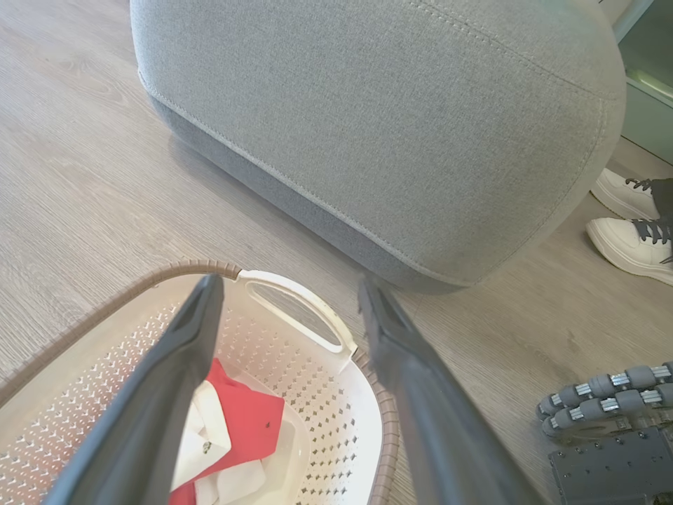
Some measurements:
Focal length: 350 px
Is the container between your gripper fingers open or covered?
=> It is open at the top, with no lid on it.
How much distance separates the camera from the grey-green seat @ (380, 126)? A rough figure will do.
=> approx. 33 cm
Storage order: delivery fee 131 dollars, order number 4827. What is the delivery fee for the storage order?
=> The delivery fee is 131 dollars.
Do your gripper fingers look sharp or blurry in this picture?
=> Your gripper fingers look blurry.
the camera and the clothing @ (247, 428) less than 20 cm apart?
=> no
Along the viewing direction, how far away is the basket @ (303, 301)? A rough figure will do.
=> approx. 27 cm
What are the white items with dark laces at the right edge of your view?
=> A pair of shoes
